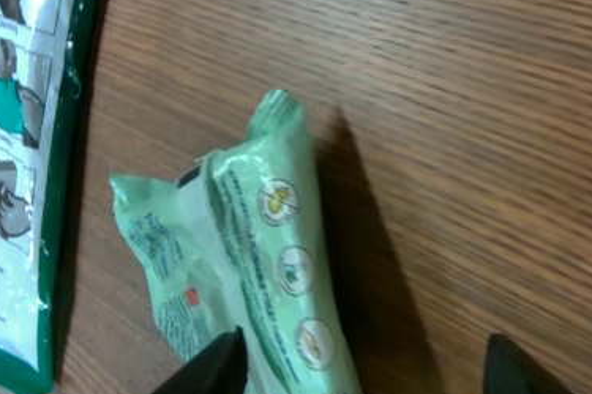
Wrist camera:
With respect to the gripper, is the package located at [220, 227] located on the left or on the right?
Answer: left
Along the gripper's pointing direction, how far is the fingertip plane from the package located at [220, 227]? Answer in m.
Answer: about 0.050 meters
